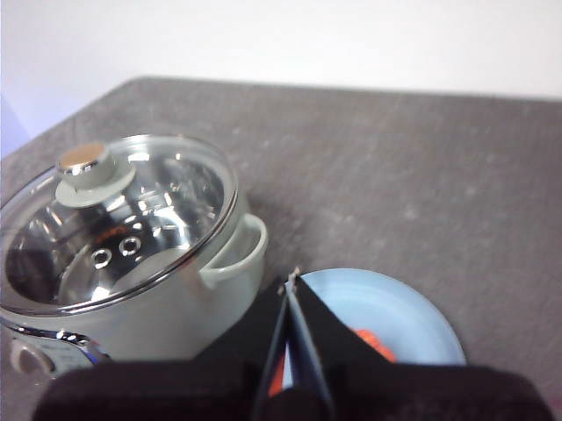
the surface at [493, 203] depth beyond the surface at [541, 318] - 119 mm
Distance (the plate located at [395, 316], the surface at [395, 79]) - 511 mm
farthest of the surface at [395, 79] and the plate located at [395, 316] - The surface at [395, 79]
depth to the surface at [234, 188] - 365 mm
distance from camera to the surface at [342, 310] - 403 mm
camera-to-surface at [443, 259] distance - 435 mm
